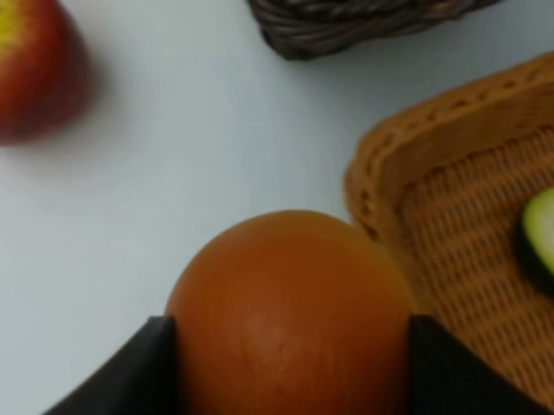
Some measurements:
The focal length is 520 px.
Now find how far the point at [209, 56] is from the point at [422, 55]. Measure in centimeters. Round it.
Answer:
12 cm
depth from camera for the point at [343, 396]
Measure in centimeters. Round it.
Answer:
10 cm
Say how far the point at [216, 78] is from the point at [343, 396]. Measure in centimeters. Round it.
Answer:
23 cm
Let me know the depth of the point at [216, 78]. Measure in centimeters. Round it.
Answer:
29 cm
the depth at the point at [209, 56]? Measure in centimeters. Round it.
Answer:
29 cm
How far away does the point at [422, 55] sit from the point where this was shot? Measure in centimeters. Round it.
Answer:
30 cm
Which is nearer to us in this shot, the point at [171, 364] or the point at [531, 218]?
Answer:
The point at [171, 364]
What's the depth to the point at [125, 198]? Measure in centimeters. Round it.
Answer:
28 cm
